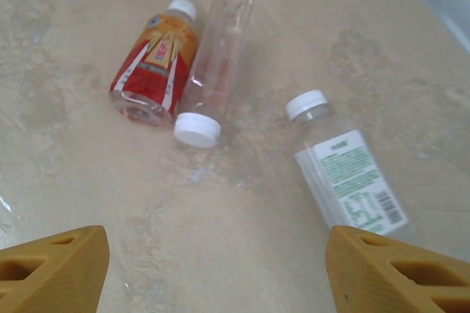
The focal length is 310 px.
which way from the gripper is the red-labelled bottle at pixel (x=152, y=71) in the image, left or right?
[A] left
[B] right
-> [A] left
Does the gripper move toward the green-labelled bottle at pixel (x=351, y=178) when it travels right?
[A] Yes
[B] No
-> [A] Yes
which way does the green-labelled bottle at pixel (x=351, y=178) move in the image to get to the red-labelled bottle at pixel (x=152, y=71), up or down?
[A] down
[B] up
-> [B] up
